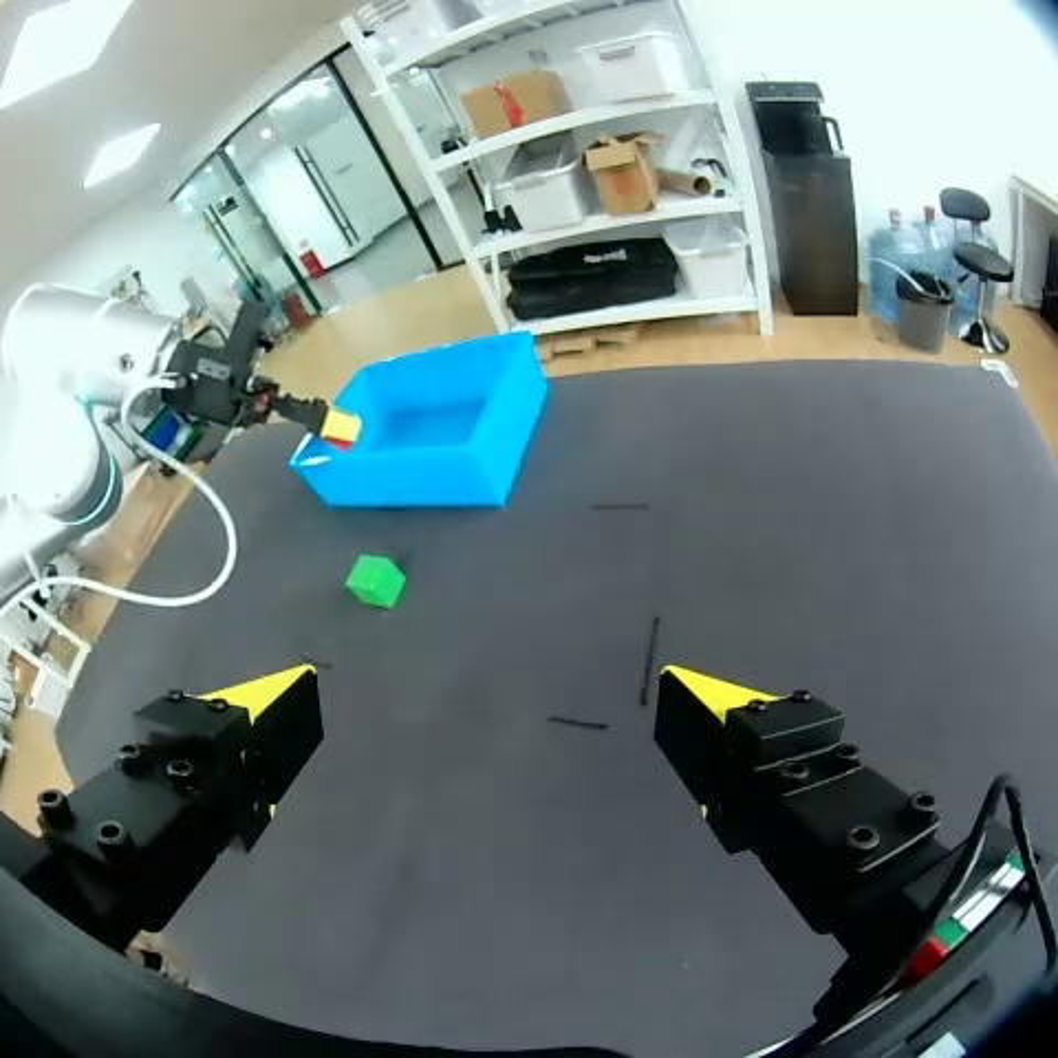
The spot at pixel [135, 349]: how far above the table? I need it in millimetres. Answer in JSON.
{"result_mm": 268}
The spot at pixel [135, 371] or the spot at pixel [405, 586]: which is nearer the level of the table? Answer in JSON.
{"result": "spot at pixel [405, 586]"}
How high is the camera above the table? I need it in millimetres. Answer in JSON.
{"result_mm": 265}
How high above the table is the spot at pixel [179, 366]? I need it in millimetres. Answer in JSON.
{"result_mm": 228}
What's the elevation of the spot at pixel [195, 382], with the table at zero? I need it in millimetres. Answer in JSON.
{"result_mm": 206}
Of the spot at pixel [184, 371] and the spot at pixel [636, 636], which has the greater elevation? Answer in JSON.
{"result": "spot at pixel [184, 371]"}
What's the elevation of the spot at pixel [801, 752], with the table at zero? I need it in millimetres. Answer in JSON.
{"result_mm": 175}
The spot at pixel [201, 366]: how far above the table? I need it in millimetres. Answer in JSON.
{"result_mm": 214}
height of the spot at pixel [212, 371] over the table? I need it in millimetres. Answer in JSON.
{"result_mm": 204}
